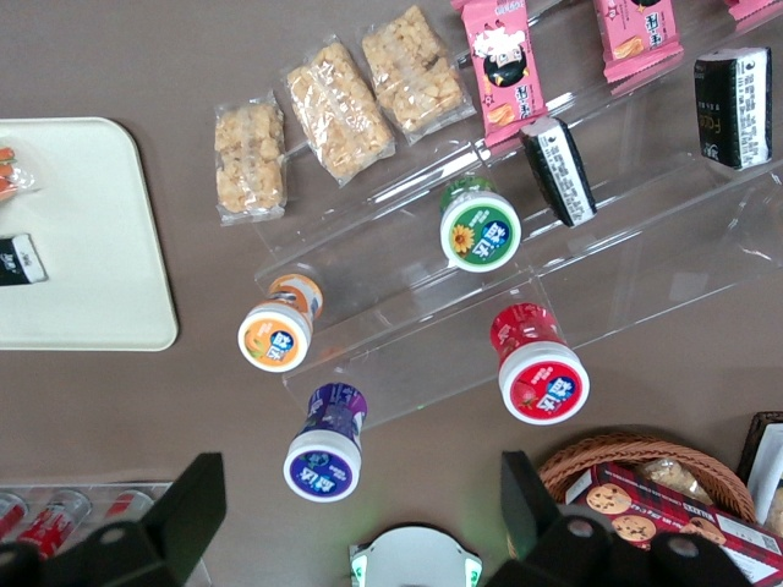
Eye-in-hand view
Question: Keeping the gripper fixed, does the purple-lidded canister at pixel [326, 446] need to slide rightward to come in line with it?
Answer: Yes

Question: Taking the purple-lidded canister at pixel [326, 446] as the starting point, is the orange-lidded canister at pixel [277, 333] up or down in the frame?
Answer: Up

Question: Is the robot hand farther right than the orange-lidded canister at pixel [277, 333]?
Answer: Yes

Question: Quick check: if the gripper pushes 30 centimetres straight ahead, do the fingertips stop short of the orange-lidded canister at pixel [277, 333]?
Answer: No

Question: Does a 7.3 centimetres forward stroke of the gripper leave the fingertips short of the purple-lidded canister at pixel [326, 446]?
Answer: Yes

